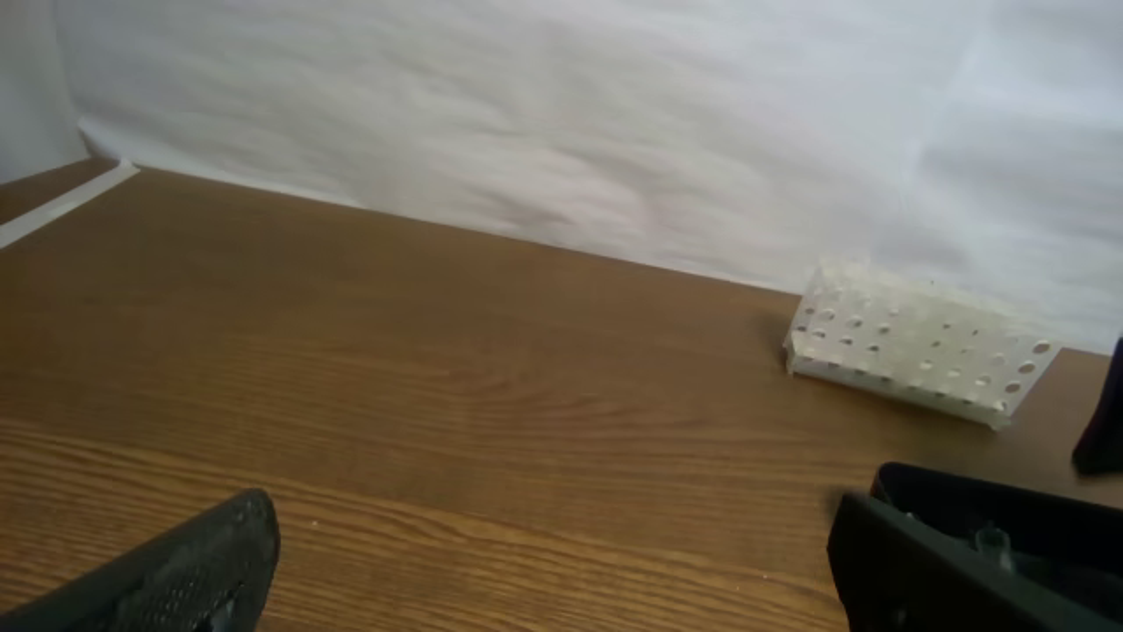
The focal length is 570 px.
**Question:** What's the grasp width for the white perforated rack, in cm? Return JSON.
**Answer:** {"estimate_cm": 9.5}

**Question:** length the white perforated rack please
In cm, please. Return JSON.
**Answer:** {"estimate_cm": 18.8}

